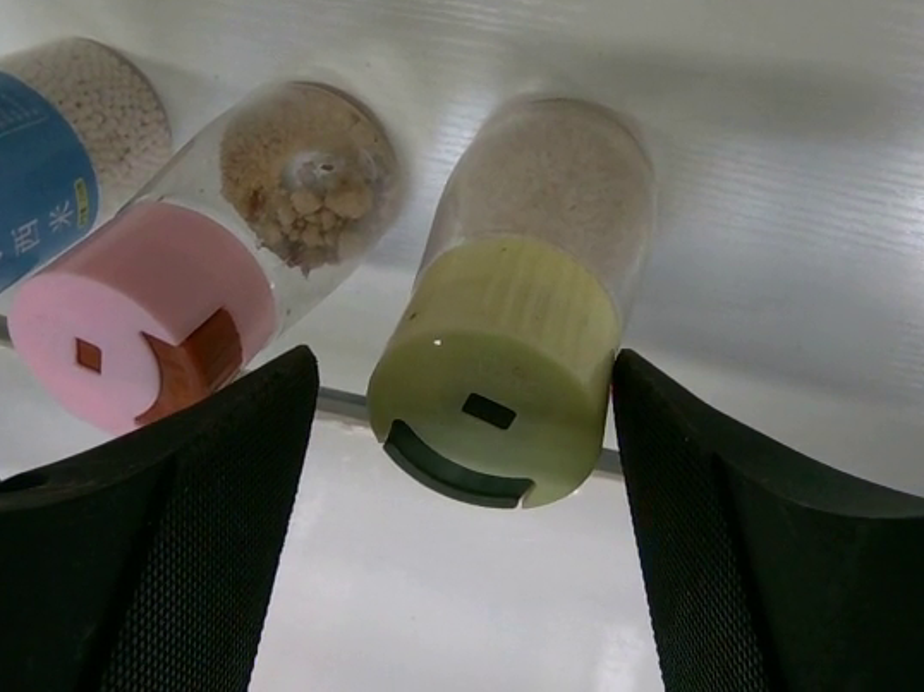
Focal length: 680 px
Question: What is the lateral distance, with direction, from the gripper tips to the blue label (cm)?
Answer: 12.1 cm left

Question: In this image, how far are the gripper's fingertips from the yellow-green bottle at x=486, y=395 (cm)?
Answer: 2.6 cm

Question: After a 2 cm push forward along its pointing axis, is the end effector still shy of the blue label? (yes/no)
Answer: yes

